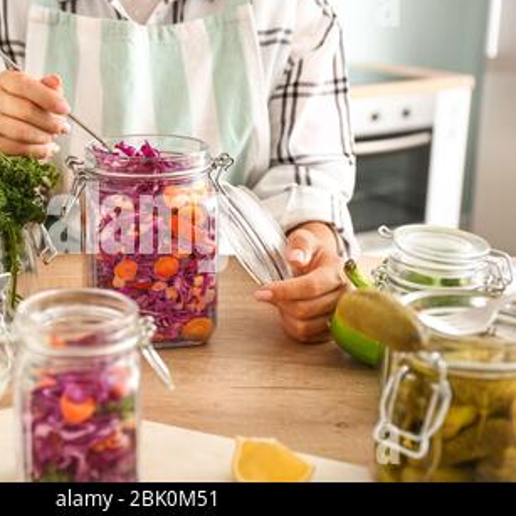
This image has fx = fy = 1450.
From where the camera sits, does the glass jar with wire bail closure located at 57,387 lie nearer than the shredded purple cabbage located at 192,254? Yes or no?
Yes.
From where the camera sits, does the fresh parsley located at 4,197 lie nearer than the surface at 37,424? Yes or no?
No.
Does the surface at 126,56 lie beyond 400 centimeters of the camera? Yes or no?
No.
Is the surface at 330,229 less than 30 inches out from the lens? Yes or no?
No.
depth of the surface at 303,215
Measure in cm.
I'd estimate 143.3 centimeters.
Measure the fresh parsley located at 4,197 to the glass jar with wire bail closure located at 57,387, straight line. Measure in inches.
Around 11.5 inches.
